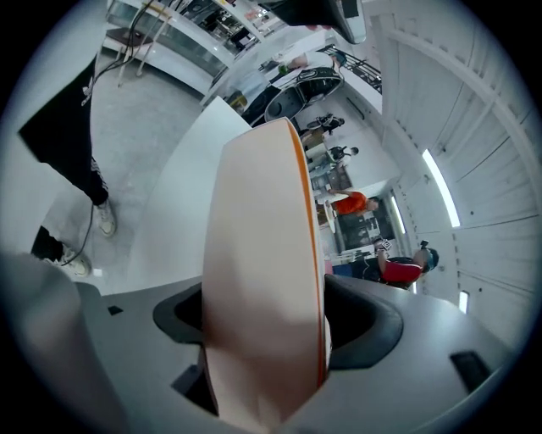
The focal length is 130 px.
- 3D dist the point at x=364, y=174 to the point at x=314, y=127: 2.25 m
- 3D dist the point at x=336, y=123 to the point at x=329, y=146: 0.89 m
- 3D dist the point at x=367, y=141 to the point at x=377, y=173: 1.25 m
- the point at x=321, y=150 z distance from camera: 3.98 m
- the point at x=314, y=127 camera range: 3.65 m
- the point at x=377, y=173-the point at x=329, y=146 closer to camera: the point at x=377, y=173
